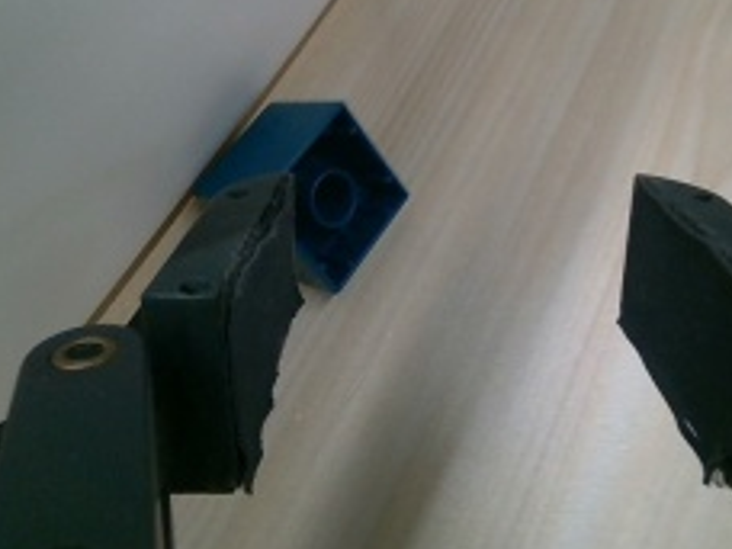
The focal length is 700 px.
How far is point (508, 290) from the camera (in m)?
0.172
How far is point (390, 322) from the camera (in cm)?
16.6
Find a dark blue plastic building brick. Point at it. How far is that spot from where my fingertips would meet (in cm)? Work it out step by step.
Where the fingertips would meet: pixel (463, 242), depth ≈ 11.4 cm
Dark blue plastic building brick: pixel (306, 139), depth ≈ 15.2 cm
Ahead = object depth − fingertip depth = 15.2 − 11.4 = 3.8 cm
Right of the fingertips ≈ -3.1 cm
Down from the fingertips ≈ -2.0 cm
Total distance = √(ahead² + right² + down²) = √(3.8² + (-3.1)² + (-2.0)²) = 5.3 cm
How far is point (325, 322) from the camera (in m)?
0.164
